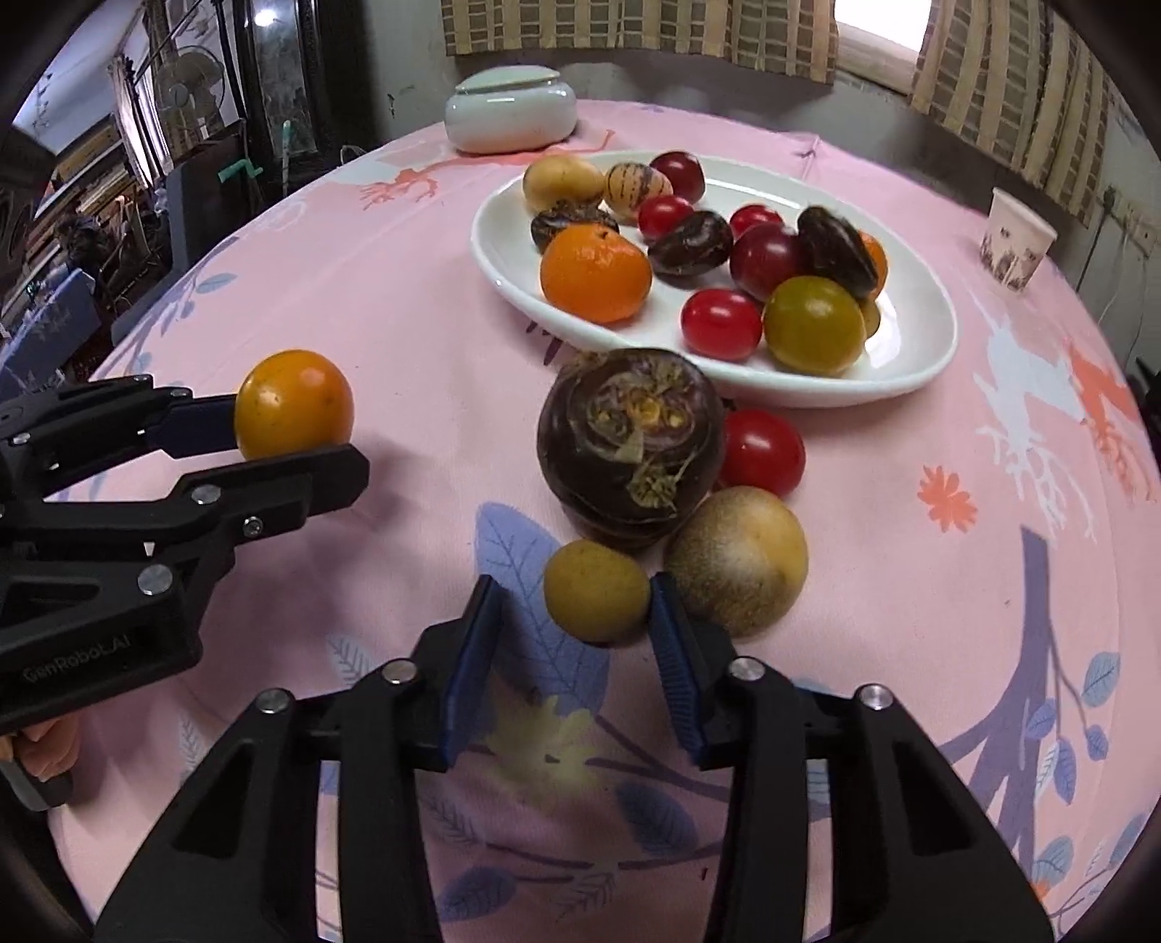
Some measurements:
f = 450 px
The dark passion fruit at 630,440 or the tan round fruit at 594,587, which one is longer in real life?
the dark passion fruit
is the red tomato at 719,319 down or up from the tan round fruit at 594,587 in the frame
up
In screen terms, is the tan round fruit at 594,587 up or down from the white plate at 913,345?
down
